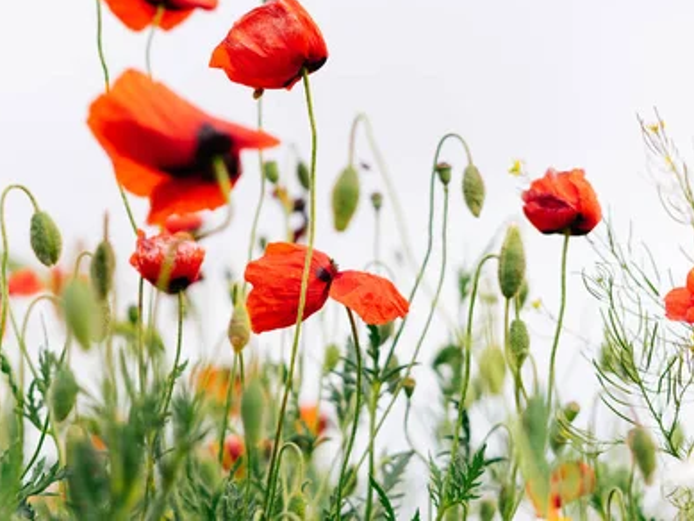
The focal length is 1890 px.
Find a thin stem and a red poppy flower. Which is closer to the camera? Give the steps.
Thin stem: at (300, 302), depth ≈ 72.6 cm
Red poppy flower: at (168, 145), depth ≈ 64.7 cm
Comparison: 64.7 < 72.6
Closer to the camera: red poppy flower
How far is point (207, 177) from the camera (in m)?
0.666
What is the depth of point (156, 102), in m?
0.638
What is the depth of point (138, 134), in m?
0.642
